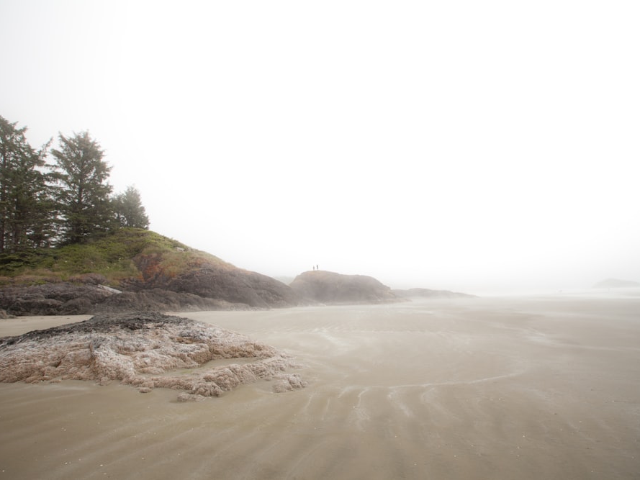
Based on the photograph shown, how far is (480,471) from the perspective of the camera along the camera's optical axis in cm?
218

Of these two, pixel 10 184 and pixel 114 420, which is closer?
pixel 114 420

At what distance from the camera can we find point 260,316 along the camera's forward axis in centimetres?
1166

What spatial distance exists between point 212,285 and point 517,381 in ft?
50.5

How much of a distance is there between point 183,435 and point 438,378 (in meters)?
3.71

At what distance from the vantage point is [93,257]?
17.0 m

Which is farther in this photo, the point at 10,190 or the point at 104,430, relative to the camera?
the point at 10,190

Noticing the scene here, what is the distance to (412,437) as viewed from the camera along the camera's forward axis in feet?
8.74

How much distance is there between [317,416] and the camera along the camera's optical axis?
306cm

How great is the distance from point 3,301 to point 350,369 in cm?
1422

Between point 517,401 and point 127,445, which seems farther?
point 517,401

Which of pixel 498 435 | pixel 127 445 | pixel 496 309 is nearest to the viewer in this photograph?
pixel 127 445

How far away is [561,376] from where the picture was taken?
455 cm

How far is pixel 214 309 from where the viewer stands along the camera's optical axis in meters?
14.4

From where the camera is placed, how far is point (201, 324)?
664 cm

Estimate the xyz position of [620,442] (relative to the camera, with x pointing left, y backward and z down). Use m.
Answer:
(-2.93, -2.68, 1.98)

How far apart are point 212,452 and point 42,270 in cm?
1890

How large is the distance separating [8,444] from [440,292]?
130 feet

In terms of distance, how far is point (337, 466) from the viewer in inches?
85.6

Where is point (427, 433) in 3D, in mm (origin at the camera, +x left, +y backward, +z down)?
(-1080, -2745, 1956)

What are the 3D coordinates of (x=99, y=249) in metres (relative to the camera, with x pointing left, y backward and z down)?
(14.91, -18.28, 0.68)

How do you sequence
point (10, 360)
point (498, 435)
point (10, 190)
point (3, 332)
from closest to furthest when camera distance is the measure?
1. point (498, 435)
2. point (10, 360)
3. point (3, 332)
4. point (10, 190)

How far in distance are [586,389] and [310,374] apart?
406 cm
